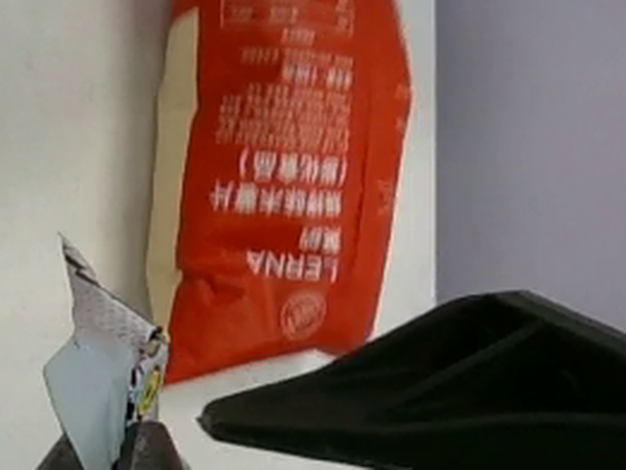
[request] Depth reading at pixel <413, 365> in m? Roughly is fine.
[reply] 0.23 m
[request] Let me know whether pixel <579, 89> is farther from the camera than 1 m. (yes/no)
[reply] No
[request] What distance separates pixel <579, 89> from pixel <452, 130> in m? Roughly is fine.
[reply] 0.10 m
[request] Is pixel <320, 164> nearer to the point the photo was taken from than pixel <452, 130>? (yes/no)
[reply] Yes
[request] Need the farther of pixel <581, 157> and pixel <404, 365> from the camera.
[reply] Pixel <581, 157>
[request] Tell me how far into the scene pixel <61, 49> sits, measured from the camera. I need it in m. Roughly is fine.
[reply] 0.44 m
[request] What's the 3D distance pixel <413, 365> to pixel <320, 164> in m? Roughly is fine.
[reply] 0.24 m
